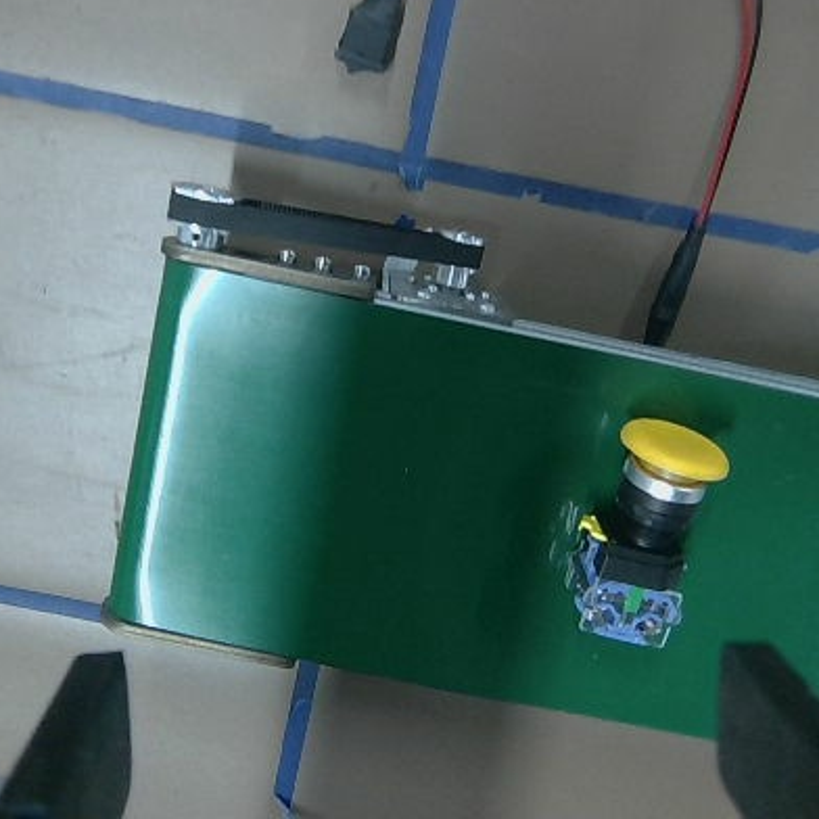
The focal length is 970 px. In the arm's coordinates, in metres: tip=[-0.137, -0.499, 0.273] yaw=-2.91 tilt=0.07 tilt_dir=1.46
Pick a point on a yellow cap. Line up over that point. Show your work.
Yellow cap: at (675, 452)
Spot straight below the gripper: (388, 379)
Gap right in the picture: about 0.102 m
Gap up in the picture: about -0.025 m
Picture right, in the arm's axes = (cos(yaw), sin(yaw)) = (cos(-2.91), sin(-2.91)) = (-0.973, -0.230)
Picture up, in the arm's axes = (-sin(yaw), cos(yaw)) = (0.230, -0.973)
Move = gap right * picture right + gap up * picture up = 0.102 * (-0.973, -0.230) + (-0.025) * (0.230, -0.973) = (-0.105, 0.001) m
New position = tip + move = (-0.137, -0.499) + (-0.105, 0.001) = (-0.242, -0.498) m
Distance to move = sqrt((-0.105)^2 + 0.001^2) = 0.105 m
Lined up already (within 0.02 m)? 0.105 >= 0.02, so no
